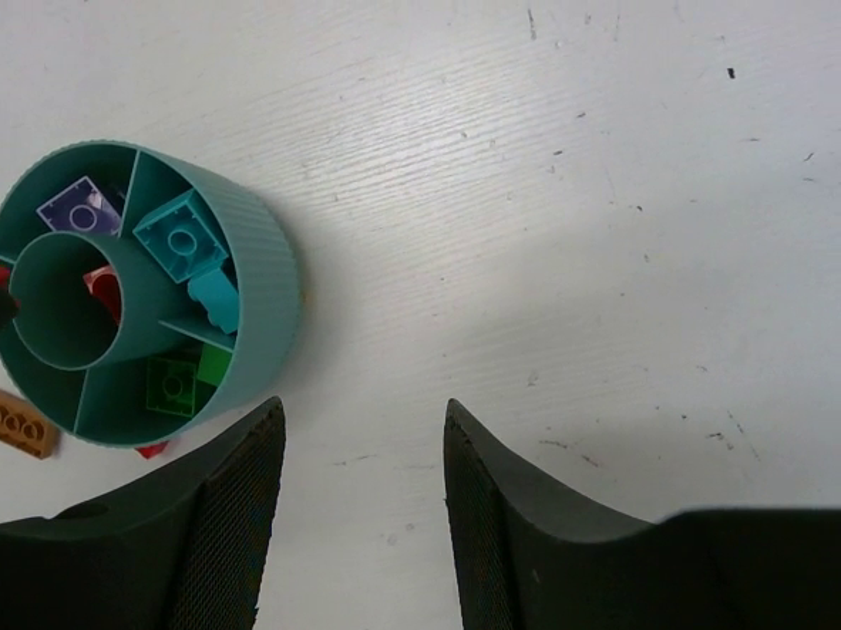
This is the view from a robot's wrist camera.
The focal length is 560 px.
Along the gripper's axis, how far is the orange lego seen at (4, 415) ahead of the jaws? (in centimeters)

13.3 centimeters from the fingertips.

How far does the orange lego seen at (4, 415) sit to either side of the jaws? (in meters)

Estimate: 0.272 meters left.

